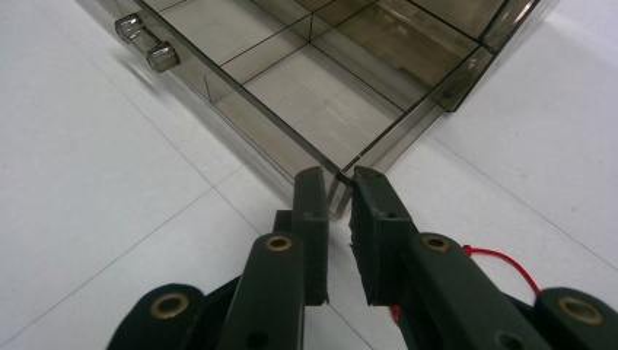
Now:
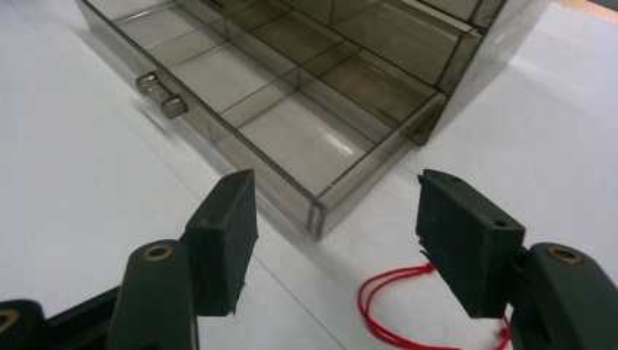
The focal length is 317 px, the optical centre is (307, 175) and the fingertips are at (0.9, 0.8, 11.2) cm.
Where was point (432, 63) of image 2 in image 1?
[478, 12]
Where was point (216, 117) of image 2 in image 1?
[217, 71]
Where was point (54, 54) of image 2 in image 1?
out of view
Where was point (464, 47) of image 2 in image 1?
out of view
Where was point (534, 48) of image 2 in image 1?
[573, 5]
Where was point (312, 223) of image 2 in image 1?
[333, 200]
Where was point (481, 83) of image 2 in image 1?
[521, 40]
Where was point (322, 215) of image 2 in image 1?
[347, 190]
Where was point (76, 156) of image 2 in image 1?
[45, 116]
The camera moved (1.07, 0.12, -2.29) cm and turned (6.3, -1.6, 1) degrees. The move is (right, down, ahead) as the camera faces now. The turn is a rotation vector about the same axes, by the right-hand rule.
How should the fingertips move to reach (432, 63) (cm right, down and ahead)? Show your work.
In image 1: (478, 12)
Lens distortion: small
Corrected for the turn = (478, 12) rotated by (-6.3, 1.6, -1) degrees = (478, 49)
Disparity in x = 478 - 432 = 46 px
Pixels from centre = 478 - 307 = 171 px
Depth = (focal length * move right - pixels from centre * move ahead) / disparity = (317 * 1.07 - 171 * (-2.29)) / 46 = (339.19 - (-391.59)) / 46 = 730.78 / 46 = 15.9 cm
Right of the camera = (x - centre x) * depth / focal length = (432 - 307) * 15.9 / 317 = 6.3 cm
Down from the camera = (y - centre y) * depth / focal length = (63 - 175) * 15.9 / 317 = -5.6 cm
Offset = (right, down, depth) - fingertips = (6.3, -5.6, 15.9) - (0.9, 0.8, 11.2) = (5.4, -6.4, 4.7) cm
Between the fingers? no
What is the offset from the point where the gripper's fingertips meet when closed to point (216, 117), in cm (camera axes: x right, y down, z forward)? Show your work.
In image 1: (217, 71)
Lens distortion: small
Corrected for the turn = (217, 71) rotated by (-6.3, 1.6, -1) degrees = (227, 110)
Disparity in x = 227 - 216 = 11 px
Pixels from centre = 227 - 307 = -80 px
Depth = (focal length * move right - pixels from centre * move ahead) / disparity = (317 * 1.07 - (-80) * (-2.29)) / 11 = (339.19 - 183.2) / 11 = 155.99 / 11 = 14.2 cm
Right of the camera = (x - centre x) * depth / focal length = (216 - 307) * 14.2 / 317 = -4.1 cm
Down from the camera = (y - centre y) * depth / focal length = (117 - 175) * 14.2 / 317 = -2.6 cm
Offset = (right, down, depth) - fingertips = (-4.1, -2.6, 14.2) - (0.9, 0.8, 11.2) = (-5.0, -3.4, 3.0) cm
Between the fingers? no
